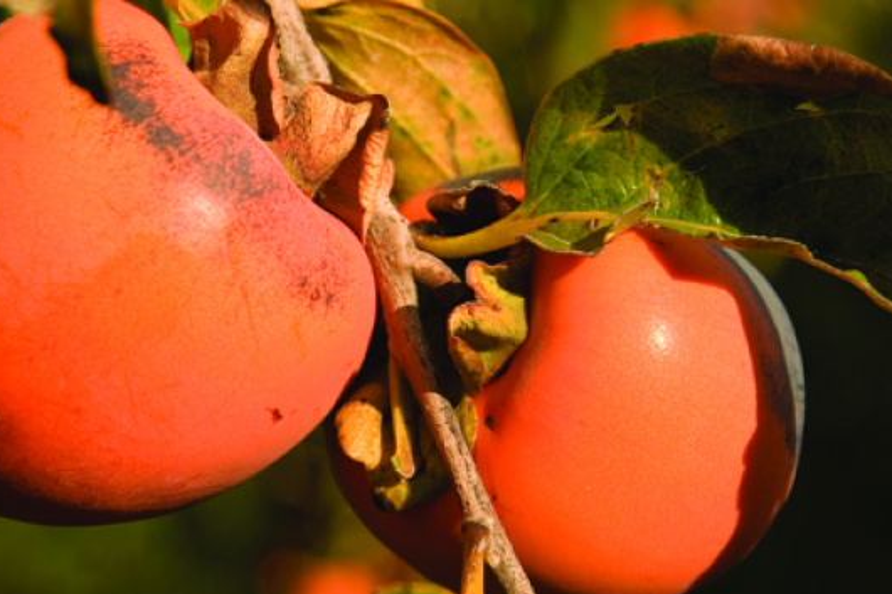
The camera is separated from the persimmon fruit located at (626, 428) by 22.2 cm.
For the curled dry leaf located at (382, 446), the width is 1.8 cm.
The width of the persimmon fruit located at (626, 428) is 6.5 cm.
